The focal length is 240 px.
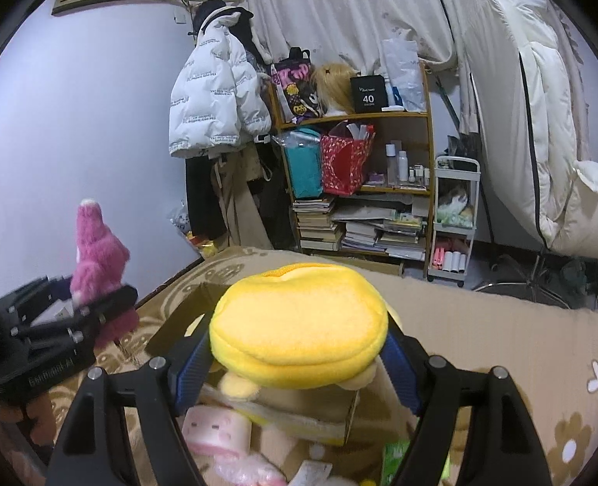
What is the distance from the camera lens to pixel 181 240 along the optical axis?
1.306 m

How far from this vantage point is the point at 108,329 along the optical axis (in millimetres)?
117

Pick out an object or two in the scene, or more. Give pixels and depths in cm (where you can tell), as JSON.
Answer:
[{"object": "small cardboard box", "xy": [318, 416]}, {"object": "yellow plush toy", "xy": [299, 323], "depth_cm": 8.7}, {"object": "pale pink plush", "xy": [215, 430], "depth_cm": 17.6}, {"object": "green packet", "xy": [394, 464]}]

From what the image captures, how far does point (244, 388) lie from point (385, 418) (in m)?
0.242

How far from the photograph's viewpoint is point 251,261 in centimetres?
61.8

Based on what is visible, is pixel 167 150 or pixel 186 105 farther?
pixel 167 150

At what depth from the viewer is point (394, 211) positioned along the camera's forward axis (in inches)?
41.44

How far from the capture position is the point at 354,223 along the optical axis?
1.136m

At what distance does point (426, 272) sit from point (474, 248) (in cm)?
39.8

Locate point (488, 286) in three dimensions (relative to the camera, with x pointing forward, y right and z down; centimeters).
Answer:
(81.1, 85.6, 18.8)

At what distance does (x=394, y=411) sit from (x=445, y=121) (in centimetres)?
120.4

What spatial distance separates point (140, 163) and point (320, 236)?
3.452 ft

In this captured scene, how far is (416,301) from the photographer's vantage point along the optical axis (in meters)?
0.390

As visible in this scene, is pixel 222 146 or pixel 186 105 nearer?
pixel 186 105

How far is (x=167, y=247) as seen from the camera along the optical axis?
1243 millimetres

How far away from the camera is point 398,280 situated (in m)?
0.456

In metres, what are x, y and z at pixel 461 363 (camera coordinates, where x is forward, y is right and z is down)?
(0.253, 0.235, 0.171)
